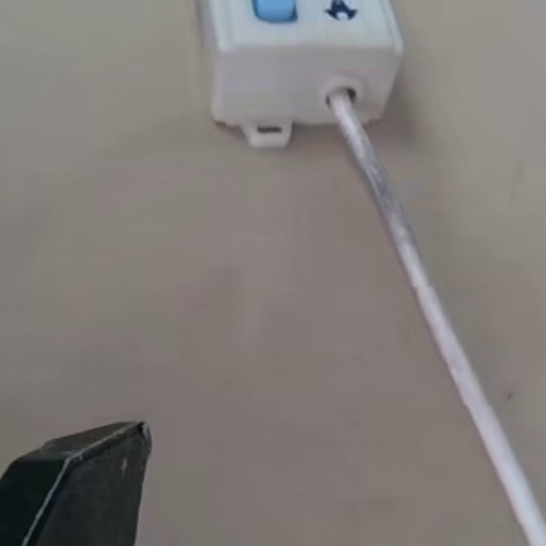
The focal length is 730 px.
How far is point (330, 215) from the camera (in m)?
0.242
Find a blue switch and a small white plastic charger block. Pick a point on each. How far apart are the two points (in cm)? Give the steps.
Blue switch: pixel (274, 4), depth ~ 20.9 cm
Small white plastic charger block: pixel (278, 65), depth ~ 21.3 cm
Gap in the image plane ~ 1.6 cm
Depth gap = 21.3 - 20.9 = 0.4 cm
Total distance = sqrt(gap in the image plane**2 + depth gap**2) = sqrt(1.6**2 + 0.4**2) = 1.6 cm
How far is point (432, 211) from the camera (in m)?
0.246
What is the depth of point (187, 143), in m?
0.241
